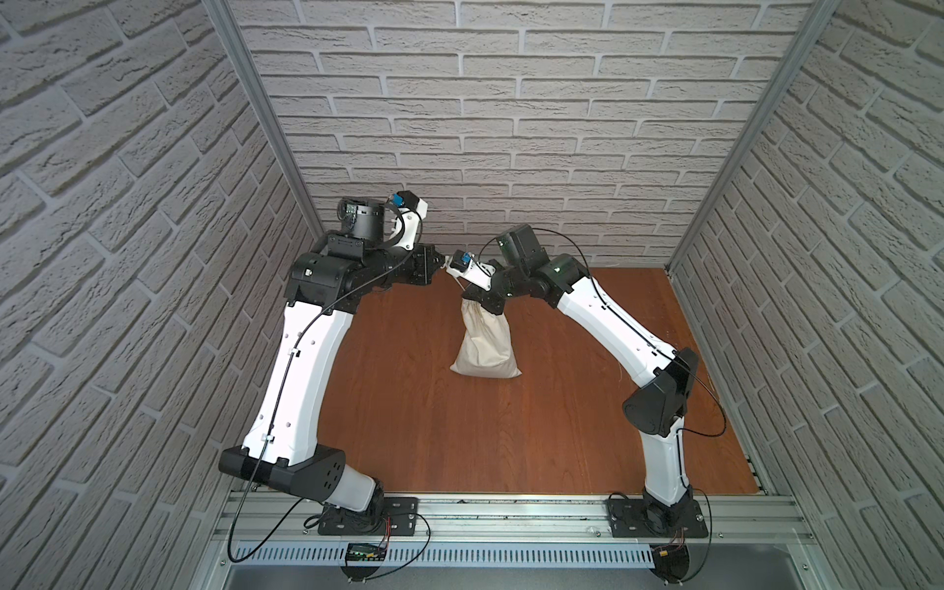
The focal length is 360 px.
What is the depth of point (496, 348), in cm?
87.1
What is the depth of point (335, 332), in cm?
42.6
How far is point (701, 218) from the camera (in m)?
1.08
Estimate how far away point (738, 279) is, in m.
0.95
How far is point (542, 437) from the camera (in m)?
0.86
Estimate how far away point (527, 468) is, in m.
0.82
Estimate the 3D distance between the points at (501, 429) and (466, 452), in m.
0.10
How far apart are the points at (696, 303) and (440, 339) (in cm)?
82.1
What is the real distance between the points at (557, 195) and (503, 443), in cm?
71.0
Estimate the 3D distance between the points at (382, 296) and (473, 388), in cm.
42.9
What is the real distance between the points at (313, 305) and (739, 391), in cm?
104.9
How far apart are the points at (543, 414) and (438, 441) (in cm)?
26.8
